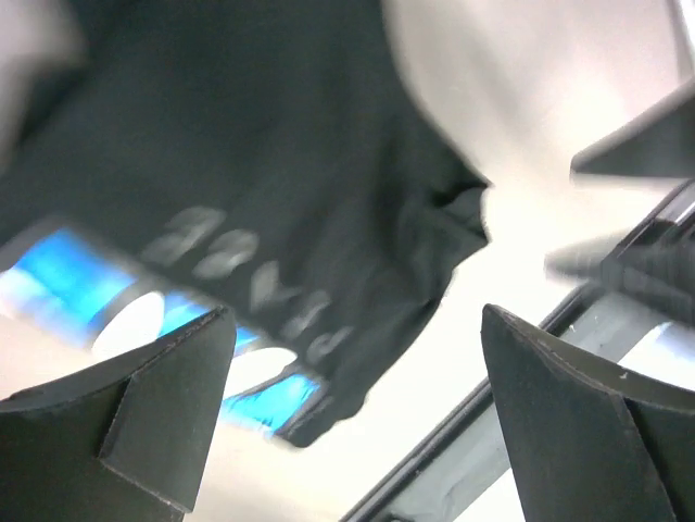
**I need to know: is the surface at (656, 56) over 20 cm from the camera? (Y/N)**
Y

**Let me know the depth of the surface at (463, 89). Roughly is fine.**
29 cm

**Between the surface at (664, 137) and the surface at (427, 210), how much farther out is the latter? Roughly is fine.**
8 cm

